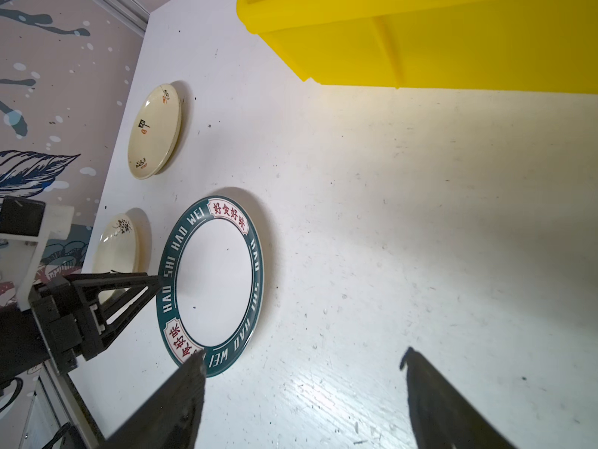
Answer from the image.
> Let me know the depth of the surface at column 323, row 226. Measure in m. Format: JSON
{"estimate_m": 0.229}
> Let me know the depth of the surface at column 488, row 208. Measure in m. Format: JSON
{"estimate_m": 0.162}
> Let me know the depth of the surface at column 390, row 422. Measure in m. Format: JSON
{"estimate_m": 0.174}
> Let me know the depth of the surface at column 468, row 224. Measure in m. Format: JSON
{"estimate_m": 0.167}
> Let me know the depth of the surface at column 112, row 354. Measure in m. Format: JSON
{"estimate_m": 0.405}
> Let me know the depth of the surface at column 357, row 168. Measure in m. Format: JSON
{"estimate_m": 0.219}
